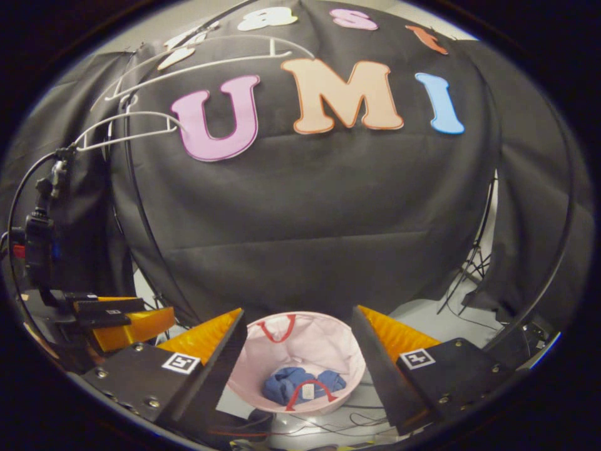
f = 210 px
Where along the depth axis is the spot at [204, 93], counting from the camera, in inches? 17.3 inches
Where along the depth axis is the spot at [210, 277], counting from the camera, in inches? 27.6 inches
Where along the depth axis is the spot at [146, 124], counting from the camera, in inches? 17.4 inches
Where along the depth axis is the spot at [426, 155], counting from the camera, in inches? 20.4 inches
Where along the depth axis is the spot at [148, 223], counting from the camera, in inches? 19.1 inches
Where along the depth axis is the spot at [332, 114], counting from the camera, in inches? 18.6 inches
